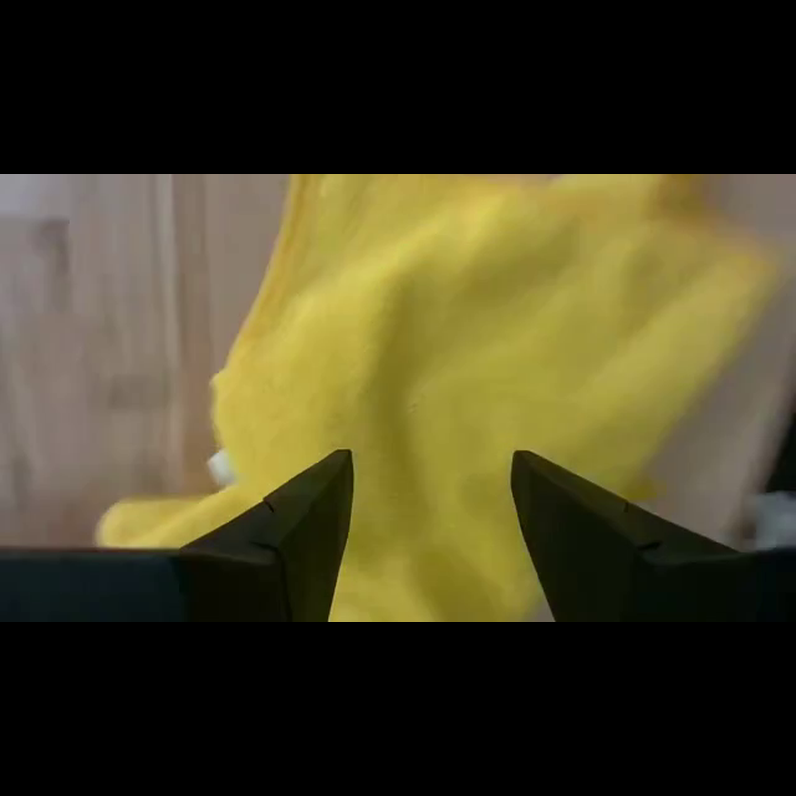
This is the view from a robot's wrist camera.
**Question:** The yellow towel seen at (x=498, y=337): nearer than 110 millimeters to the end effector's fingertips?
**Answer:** yes

